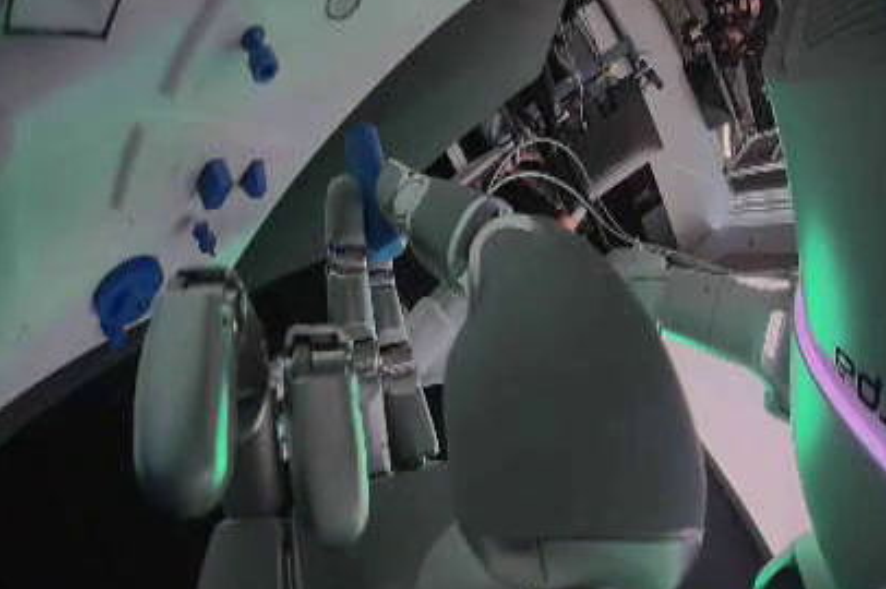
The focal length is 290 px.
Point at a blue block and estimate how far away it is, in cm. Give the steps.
Pixel: (214, 182)
Edge pixels: (214, 160), (214, 208)
Apparent size = 208 − 160 = 48 px
Physical size ≈ 2.4 cm
Depth = focal length × physical size ÷ apparent size = 290 × 2.4 ÷ 48 = 14.5 cm
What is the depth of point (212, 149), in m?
0.136
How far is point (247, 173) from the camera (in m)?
0.177
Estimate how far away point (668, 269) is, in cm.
35.8
